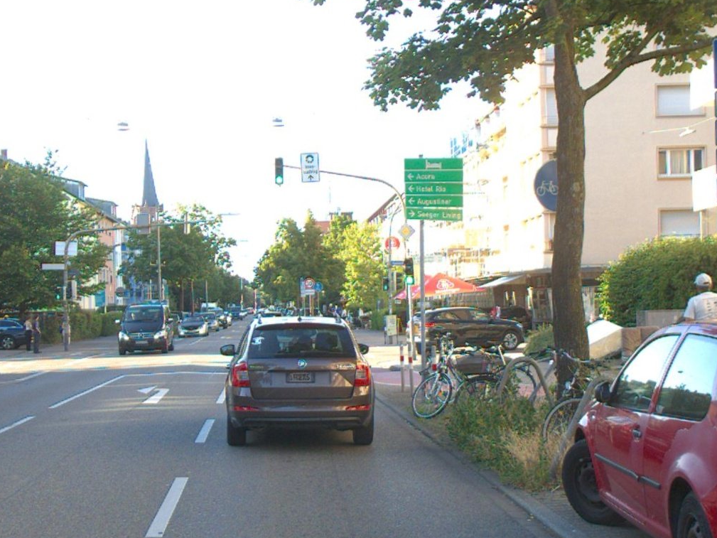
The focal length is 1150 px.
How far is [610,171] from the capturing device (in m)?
54.3

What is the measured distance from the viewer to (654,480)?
21.7 ft

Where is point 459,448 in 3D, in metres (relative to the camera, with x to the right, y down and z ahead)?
(1.04, 1.77, 11.89)

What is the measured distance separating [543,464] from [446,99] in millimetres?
5261

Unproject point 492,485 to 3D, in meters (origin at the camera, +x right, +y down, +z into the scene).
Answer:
(1.20, 1.85, 10.33)

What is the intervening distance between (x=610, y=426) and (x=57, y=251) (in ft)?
158

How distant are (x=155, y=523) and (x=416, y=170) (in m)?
12.0

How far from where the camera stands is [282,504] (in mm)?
9084

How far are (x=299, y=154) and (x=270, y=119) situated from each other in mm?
9189

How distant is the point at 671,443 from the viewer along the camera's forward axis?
630cm

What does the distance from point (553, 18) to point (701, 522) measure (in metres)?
5.35

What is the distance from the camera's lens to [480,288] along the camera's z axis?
202ft

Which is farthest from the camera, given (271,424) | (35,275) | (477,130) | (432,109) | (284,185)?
(477,130)

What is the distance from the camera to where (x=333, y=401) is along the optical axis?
12.3m

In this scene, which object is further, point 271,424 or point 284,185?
point 284,185

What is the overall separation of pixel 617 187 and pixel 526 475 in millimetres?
45664

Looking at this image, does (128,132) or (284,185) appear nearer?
(284,185)

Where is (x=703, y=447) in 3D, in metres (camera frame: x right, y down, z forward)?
(1.71, 0.85, 5.78)

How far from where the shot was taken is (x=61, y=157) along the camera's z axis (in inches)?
2421

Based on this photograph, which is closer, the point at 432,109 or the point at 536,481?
the point at 536,481

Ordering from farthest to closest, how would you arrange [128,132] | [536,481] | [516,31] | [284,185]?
[128,132]
[284,185]
[516,31]
[536,481]

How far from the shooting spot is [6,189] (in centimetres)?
6025

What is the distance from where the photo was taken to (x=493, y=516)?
8.81 meters
